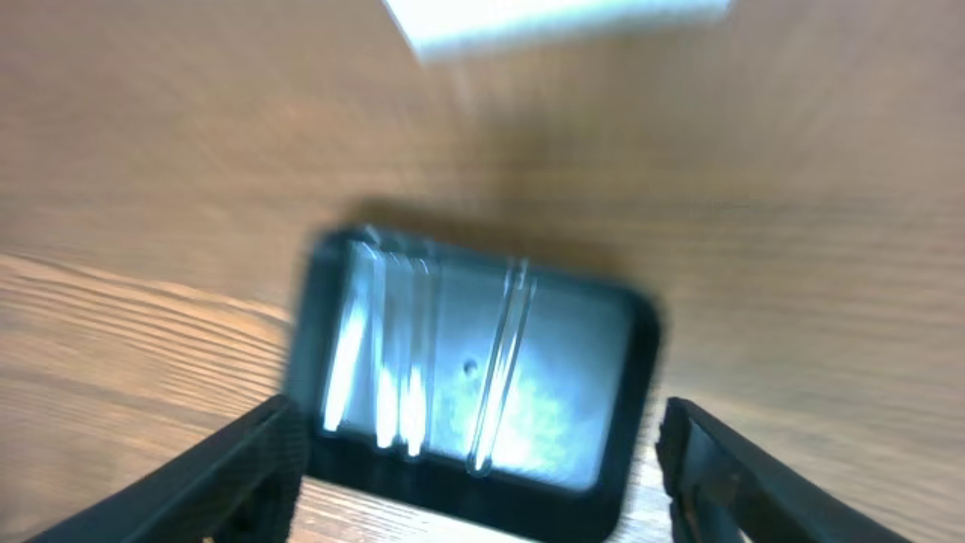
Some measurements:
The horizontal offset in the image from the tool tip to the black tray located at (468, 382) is 1.4 cm to the left.
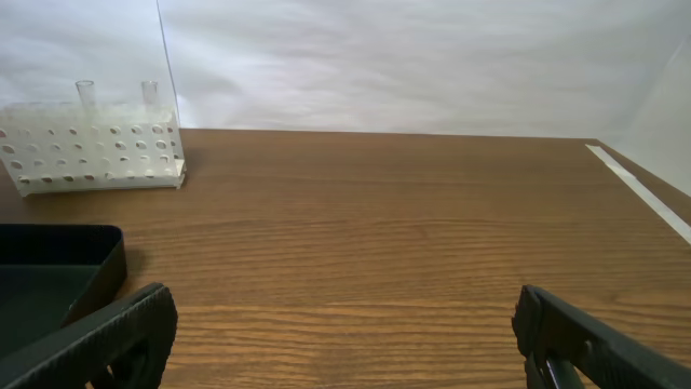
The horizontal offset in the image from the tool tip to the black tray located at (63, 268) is 26.9 cm to the left.
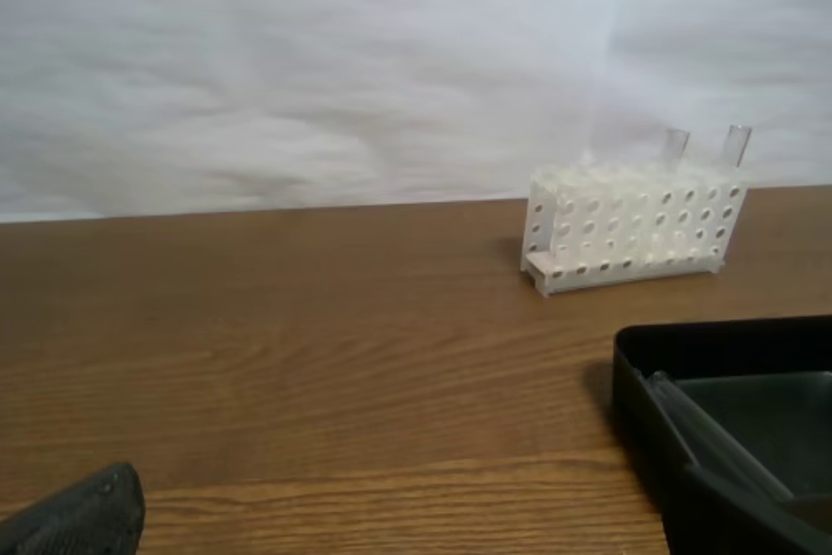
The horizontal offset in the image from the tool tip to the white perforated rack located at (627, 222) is 17.6 cm to the right.
